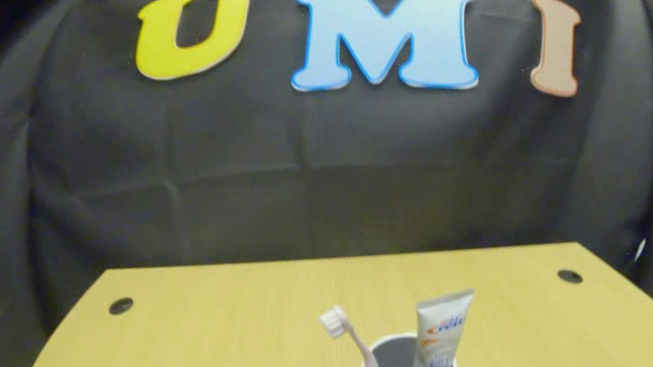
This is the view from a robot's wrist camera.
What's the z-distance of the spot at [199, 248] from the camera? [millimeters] 744
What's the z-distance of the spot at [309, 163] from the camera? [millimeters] 674
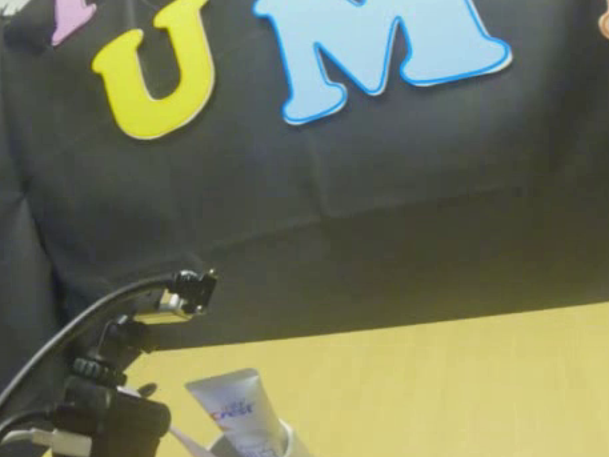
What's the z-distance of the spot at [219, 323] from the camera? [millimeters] 849
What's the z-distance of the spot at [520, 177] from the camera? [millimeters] 507
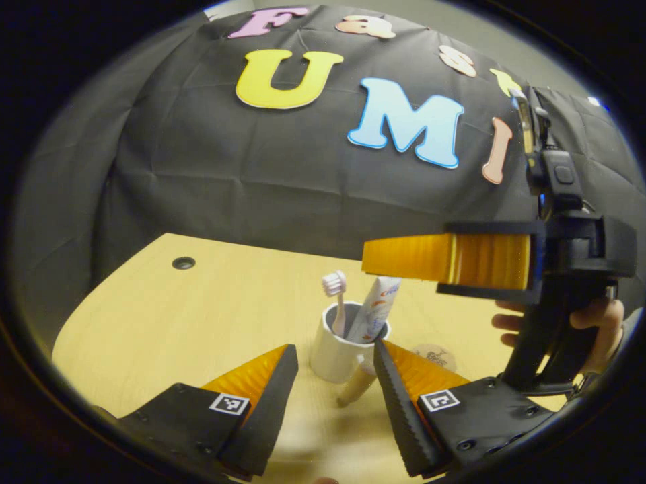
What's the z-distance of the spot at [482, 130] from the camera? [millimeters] 563
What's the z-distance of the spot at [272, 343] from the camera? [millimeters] 291
